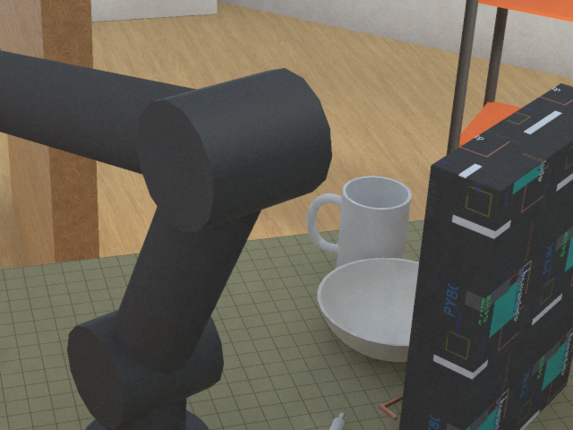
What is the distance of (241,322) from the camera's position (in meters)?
1.184

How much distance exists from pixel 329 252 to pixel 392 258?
0.082m

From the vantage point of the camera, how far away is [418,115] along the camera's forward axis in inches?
135.54

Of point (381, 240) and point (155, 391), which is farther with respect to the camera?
point (381, 240)

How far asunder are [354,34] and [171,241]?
3.250 metres

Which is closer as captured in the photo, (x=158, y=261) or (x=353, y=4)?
(x=158, y=261)

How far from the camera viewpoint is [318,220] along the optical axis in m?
2.895

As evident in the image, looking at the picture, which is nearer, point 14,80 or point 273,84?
point 273,84

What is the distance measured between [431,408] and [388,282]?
0.271 m

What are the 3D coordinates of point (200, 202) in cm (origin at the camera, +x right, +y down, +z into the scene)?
(-5.1, -0.7, 71.2)

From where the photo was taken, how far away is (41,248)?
2.216 meters

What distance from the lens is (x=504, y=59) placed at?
3803mm

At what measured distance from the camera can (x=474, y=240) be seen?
0.868 m

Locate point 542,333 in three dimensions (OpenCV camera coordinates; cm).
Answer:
(21.5, 10.0, 101.3)

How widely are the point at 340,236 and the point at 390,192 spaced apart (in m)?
0.071

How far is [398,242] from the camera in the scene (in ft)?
4.007

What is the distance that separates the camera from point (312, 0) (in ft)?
13.156

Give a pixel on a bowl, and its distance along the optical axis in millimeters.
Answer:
[372, 305], 1205 millimeters
